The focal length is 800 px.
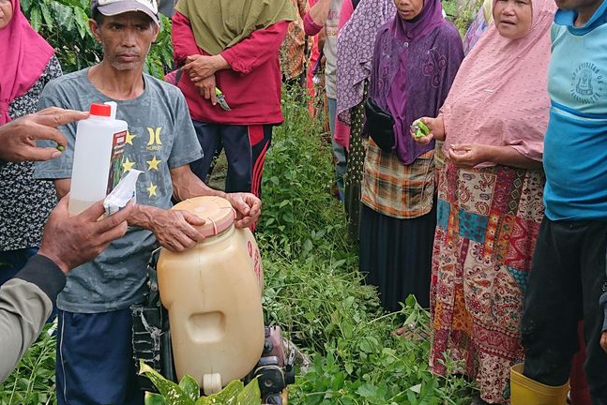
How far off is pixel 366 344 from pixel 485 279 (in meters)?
0.57

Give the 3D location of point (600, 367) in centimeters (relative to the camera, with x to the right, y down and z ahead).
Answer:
(98, 54, 266)

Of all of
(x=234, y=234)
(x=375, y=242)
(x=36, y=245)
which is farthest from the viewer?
(x=375, y=242)

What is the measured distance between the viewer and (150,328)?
2405mm

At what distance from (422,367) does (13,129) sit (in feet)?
6.67

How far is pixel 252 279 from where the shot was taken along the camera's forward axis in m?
2.34

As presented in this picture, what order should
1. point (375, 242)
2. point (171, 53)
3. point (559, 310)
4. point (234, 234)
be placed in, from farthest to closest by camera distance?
point (171, 53) → point (375, 242) → point (559, 310) → point (234, 234)

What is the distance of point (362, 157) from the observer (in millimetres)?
4581

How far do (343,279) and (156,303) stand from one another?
78.9 inches

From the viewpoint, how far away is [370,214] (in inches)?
171

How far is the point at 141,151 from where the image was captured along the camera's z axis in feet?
8.54

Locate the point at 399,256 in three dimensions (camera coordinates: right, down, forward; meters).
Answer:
(0.50, 0.28, 4.19)

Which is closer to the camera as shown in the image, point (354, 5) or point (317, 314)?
point (317, 314)

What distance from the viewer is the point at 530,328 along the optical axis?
2.90m

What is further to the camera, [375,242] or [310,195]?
[310,195]

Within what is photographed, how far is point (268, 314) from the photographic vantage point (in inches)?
146

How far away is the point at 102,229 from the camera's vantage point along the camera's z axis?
1723 millimetres

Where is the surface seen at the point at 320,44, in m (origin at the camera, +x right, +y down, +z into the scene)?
(0.14, -1.33, 6.64)

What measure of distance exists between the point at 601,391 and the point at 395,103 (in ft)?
5.87

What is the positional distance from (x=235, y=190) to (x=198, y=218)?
2.33 metres

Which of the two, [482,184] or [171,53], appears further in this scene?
[171,53]

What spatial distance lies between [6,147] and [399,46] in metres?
2.45

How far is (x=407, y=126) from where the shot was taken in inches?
155
